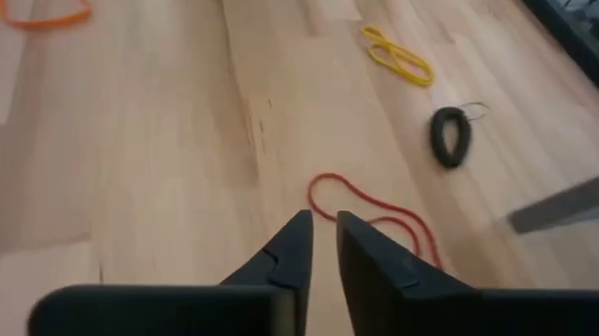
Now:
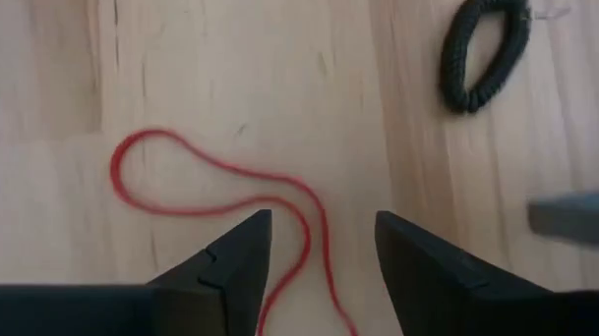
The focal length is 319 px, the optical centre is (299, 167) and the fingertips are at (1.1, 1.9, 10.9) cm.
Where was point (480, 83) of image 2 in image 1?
[455, 152]
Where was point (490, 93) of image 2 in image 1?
[462, 156]
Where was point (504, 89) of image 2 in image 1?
[468, 154]
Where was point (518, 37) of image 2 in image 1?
[467, 128]
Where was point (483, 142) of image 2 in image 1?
[468, 183]
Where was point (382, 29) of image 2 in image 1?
[395, 130]
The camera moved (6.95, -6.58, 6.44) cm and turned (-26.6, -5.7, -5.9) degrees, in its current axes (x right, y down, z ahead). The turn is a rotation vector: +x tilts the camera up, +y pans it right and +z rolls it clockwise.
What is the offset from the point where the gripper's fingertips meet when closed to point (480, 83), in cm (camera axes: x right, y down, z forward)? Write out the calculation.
Same point in image 1: (455, 152)
Lens distortion: small
With the camera's turn undone = (455, 152) rotated by (26.6, 5.7, 5.9) degrees = (531, 5)
Disparity in y = 5 - 83 = -78 px
Pixels from centre = 5 - 167 = -162 px
Depth = (focal length * move down - pixels from centre * move ahead) / disparity = (319 * (-6.58) - (-162) * 6.44) / (-78) = (-2099.02 - (-1043.28)) / (-78) = -1055.74 / (-78) = 13.5 cm
Right of the camera = (x - centre x) * depth / focal length = (480 - 299) * 13.5 / 319 = 7.7 cm
Down from the camera = (y - centre y) * depth / focal length = (83 - 167) * 13.5 / 319 = -3.6 cm
From the fingertips = (right, down, depth) - fingertips = (7.7, -3.6, 13.5) - (1.1, 1.9, 10.9) = (6.6, -5.5, 2.6) cm
Between the fingers? no
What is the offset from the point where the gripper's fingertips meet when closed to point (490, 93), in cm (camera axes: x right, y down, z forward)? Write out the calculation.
Same point in image 1: (462, 156)
Lens distortion: small
With the camera's turn undone = (462, 156) rotated by (26.6, 5.7, 5.9) degrees = (538, 11)
Disparity in y = 11 - 93 = -82 px
Pixels from centre = 11 - 167 = -156 px
Depth = (focal length * move down - pixels from centre * move ahead) / disparity = (319 * (-6.58) - (-156) * 6.44) / (-82) = (-2099.02 - (-1004.64)) / (-82) = -1094.38 / (-82) = 13.3 cm
Right of the camera = (x - centre x) * depth / focal length = (490 - 299) * 13.3 / 319 = 8.0 cm
Down from the camera = (y - centre y) * depth / focal length = (93 - 167) * 13.3 / 319 = -3.1 cm
From the fingertips = (right, down, depth) - fingertips = (8.0, -3.1, 13.3) - (1.1, 1.9, 10.9) = (6.9, -5.0, 2.4) cm
Between the fingers? no
